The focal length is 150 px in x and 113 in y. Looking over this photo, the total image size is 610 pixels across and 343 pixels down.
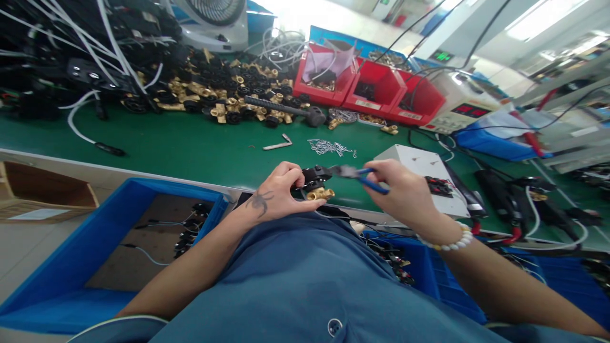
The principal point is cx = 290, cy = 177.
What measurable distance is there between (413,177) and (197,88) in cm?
44.7

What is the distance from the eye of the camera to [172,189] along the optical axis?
0.700 meters

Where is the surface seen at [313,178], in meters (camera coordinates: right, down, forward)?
(0.037, 0.002, 0.245)

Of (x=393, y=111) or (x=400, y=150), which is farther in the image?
(x=393, y=111)

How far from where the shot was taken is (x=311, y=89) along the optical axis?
0.431 meters

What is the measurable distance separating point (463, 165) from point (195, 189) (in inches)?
40.63

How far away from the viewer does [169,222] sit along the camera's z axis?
0.812 meters

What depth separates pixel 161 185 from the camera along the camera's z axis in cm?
70.3

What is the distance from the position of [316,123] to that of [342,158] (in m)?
0.145

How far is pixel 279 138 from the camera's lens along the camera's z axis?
37.6cm

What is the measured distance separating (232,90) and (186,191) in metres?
0.605

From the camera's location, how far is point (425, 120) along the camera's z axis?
1.651 ft

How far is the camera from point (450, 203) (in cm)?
28.0

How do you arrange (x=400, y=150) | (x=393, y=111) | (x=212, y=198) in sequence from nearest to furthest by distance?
1. (x=400, y=150)
2. (x=393, y=111)
3. (x=212, y=198)

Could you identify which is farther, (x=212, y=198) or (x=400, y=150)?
(x=212, y=198)

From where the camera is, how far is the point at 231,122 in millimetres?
359

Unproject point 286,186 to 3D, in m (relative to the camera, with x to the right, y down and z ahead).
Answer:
(-0.006, 0.018, 0.214)

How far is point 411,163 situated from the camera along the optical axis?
320 mm

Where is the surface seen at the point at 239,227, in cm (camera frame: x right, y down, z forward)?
(-7.0, 9.0, 20.4)

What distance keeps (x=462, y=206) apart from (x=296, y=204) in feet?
1.062

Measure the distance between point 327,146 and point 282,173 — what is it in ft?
0.720

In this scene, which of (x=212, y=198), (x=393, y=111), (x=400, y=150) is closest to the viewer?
(x=400, y=150)
